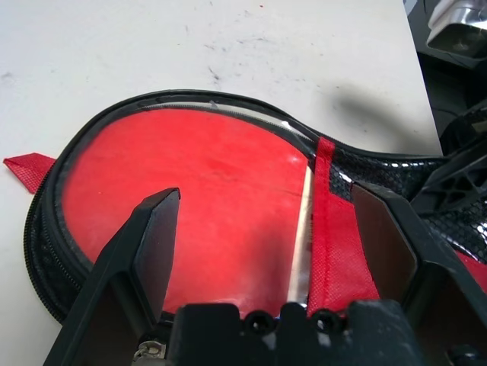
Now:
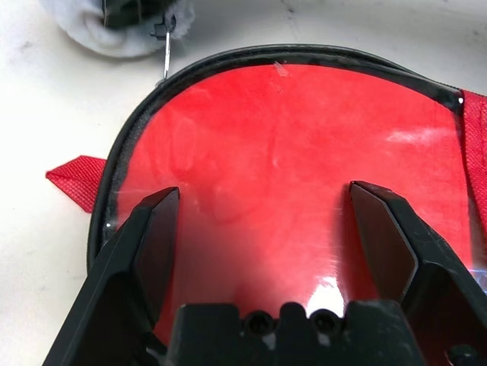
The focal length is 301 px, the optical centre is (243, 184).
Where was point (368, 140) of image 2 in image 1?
[256, 166]
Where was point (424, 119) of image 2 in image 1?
[290, 157]
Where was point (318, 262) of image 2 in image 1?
[219, 235]
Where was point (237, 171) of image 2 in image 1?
[170, 178]
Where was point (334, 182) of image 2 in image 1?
[233, 189]
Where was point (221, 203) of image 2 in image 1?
hidden
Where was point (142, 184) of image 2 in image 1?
[104, 182]
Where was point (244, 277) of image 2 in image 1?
hidden
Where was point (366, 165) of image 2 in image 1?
[254, 181]
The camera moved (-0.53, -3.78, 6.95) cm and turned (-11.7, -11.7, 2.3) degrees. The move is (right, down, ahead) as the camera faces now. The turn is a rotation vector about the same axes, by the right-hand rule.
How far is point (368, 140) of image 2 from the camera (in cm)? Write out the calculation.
Match in image 1: (256, 166)
Lens distortion: small
Without the rotation = (256, 166) rotated by (11.7, 11.7, -2.3) degrees = (319, 99)
Disparity in x = 319 - 368 = -49 px
Pixels from centre = 319 - 243 = 76 px
Depth = (focal length * move right - pixels from centre * move ahead) / disparity = (301 * (-0.53) - 76 * 6.95) / (-49) = (-159.53 - 528.2) / (-49) = -687.73 / (-49) = 14.0 cm
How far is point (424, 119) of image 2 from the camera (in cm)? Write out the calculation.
Match in image 1: (290, 157)
Lens distortion: small
Without the rotation = (290, 157) rotated by (11.7, 11.7, -2.3) degrees = (357, 86)
Disparity in x = 357 - 424 = -67 px
Pixels from centre = 357 - 243 = 114 px
Depth = (focal length * move right - pixels from centre * move ahead) / disparity = (301 * (-0.53) - 114 * 6.95) / (-67) = (-159.53 - 792.3) / (-67) = -951.83 / (-67) = 14.2 cm
